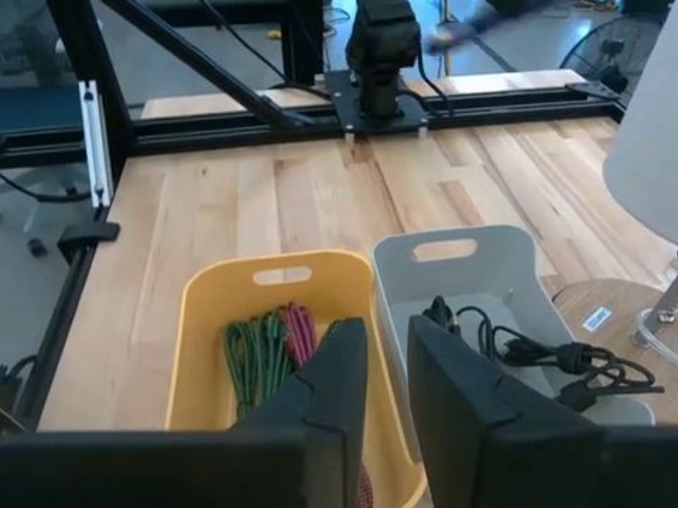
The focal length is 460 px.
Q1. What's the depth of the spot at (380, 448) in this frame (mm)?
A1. 321 millimeters

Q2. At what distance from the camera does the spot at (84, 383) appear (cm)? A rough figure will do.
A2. 38 centimeters

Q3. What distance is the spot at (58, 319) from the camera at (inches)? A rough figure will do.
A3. 17 inches

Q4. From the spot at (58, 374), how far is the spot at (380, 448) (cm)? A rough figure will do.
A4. 28 centimeters

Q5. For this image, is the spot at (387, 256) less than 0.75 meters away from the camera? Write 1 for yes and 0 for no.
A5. 1

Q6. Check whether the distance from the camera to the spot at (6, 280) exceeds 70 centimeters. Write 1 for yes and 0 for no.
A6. 1

